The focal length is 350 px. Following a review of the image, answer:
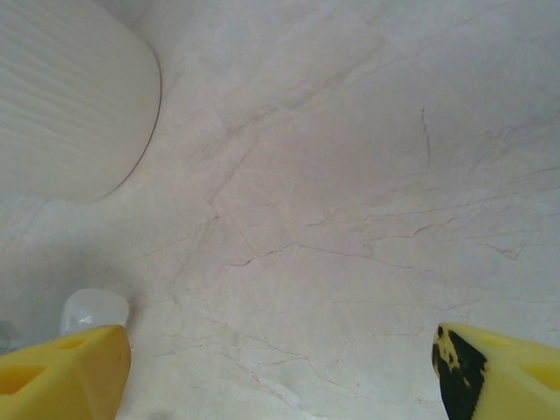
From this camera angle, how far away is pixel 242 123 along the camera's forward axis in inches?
12.88

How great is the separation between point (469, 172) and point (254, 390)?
8.79 inches

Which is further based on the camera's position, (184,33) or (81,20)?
(184,33)

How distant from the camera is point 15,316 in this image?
461 mm

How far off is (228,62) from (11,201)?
417 mm

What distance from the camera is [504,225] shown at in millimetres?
214

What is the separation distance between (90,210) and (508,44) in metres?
0.436

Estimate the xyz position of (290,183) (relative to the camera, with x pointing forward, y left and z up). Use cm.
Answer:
(29.1, -0.9, 2.2)

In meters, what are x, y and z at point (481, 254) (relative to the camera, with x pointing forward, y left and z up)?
(0.217, -0.124, -0.028)

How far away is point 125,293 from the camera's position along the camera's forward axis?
365 millimetres

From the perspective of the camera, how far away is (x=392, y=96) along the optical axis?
262 mm

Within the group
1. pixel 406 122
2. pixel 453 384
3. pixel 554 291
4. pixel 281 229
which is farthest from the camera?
pixel 281 229

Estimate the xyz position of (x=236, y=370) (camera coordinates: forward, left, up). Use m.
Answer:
(0.286, 0.035, -0.131)

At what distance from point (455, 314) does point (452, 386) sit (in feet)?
0.494

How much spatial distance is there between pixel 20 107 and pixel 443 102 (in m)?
0.319

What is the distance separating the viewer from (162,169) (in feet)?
1.210

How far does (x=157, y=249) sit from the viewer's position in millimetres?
353

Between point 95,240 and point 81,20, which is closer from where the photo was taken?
point 81,20

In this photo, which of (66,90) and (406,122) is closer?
(406,122)

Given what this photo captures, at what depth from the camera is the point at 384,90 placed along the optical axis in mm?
266

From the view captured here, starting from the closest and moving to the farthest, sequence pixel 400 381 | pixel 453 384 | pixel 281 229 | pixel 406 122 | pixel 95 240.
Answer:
pixel 453 384
pixel 400 381
pixel 406 122
pixel 281 229
pixel 95 240

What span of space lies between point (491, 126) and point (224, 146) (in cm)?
21.7

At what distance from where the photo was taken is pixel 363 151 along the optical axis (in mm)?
266
